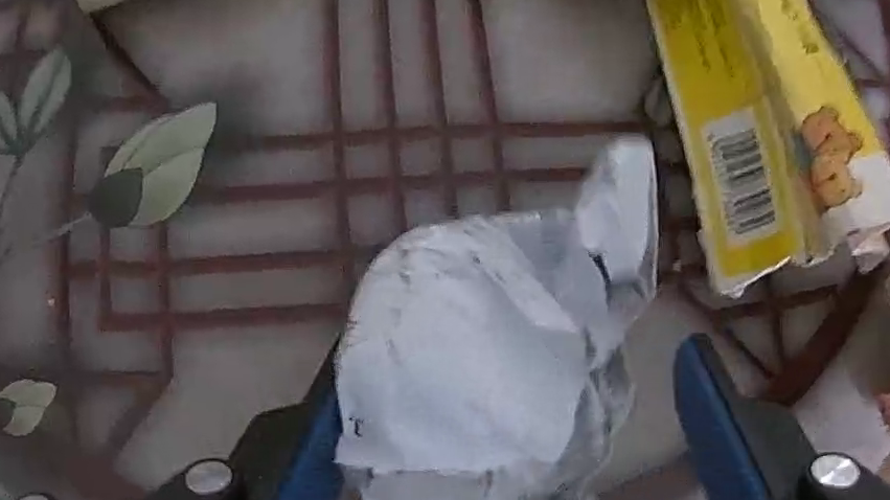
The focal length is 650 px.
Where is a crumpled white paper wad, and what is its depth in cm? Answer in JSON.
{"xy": [489, 367], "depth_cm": 10.1}
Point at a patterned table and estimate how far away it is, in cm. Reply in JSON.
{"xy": [343, 74], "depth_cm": 17.1}
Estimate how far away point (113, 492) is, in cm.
12.0
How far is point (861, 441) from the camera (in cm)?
17.8
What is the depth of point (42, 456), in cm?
11.6
